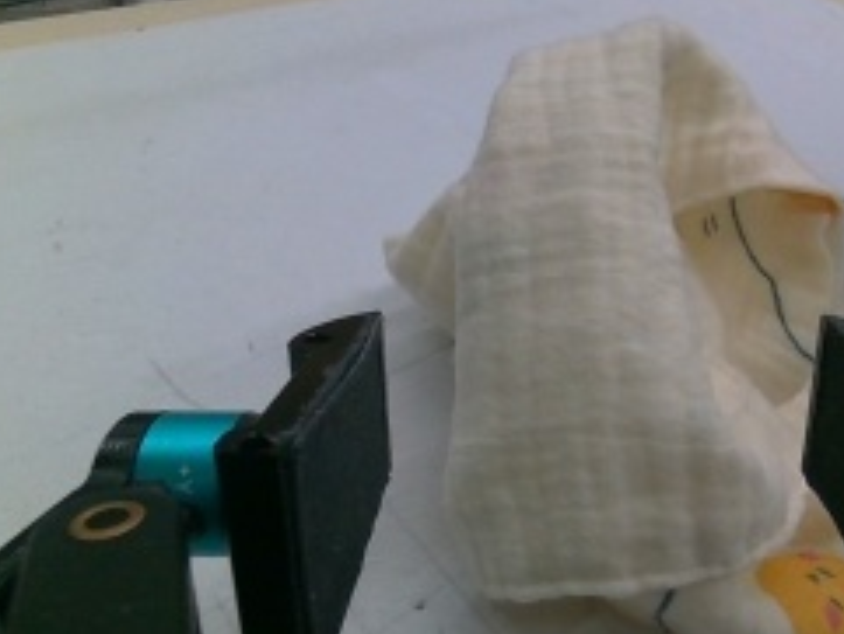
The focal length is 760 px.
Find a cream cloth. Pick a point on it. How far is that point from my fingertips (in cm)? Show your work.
Where the fingertips would meet: at (590, 383), depth ≈ 11.4 cm
Cream cloth: at (621, 260), depth ≈ 13.3 cm
Ahead = object depth - fingertip depth = 13.3 - 11.4 = 1.9 cm
Right of the fingertips ≈ 0.7 cm
Down from the fingertips ≈ -2.0 cm
Total distance = √(ahead² + right² + down²) = √(1.9² + 0.7² + (-2.0)²) = 2.8 cm
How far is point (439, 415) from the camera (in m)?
0.194
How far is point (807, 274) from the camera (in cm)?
17.8
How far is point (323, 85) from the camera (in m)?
0.313
